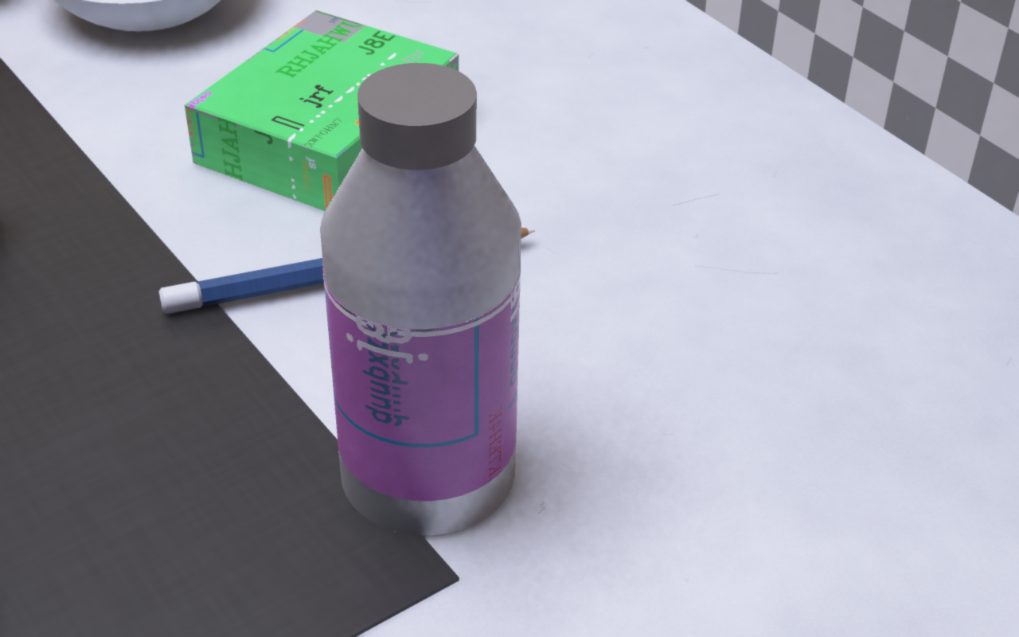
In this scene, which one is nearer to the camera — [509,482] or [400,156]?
[400,156]

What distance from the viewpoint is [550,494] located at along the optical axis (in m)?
0.452

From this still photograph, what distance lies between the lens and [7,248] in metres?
0.540

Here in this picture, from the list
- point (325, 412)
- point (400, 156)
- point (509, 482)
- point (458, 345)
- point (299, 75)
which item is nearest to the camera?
point (400, 156)

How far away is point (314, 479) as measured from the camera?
1.488 ft

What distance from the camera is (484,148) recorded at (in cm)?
59.7

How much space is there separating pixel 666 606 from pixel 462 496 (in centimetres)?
6.7

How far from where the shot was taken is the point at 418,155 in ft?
1.194

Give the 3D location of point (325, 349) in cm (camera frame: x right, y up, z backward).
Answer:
(-6.3, -1.0, -50.2)

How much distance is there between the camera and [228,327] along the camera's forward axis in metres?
0.508

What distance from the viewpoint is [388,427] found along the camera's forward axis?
410 mm

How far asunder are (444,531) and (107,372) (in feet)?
0.439

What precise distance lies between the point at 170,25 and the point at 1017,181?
1.199 ft

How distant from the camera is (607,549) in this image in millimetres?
436

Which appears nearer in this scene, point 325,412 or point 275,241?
point 325,412

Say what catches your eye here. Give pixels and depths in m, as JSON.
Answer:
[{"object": "box", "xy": [298, 107], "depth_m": 0.566}]

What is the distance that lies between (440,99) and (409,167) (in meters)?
0.019

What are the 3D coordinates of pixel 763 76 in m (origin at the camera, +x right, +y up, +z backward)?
(0.111, 0.106, -0.644)
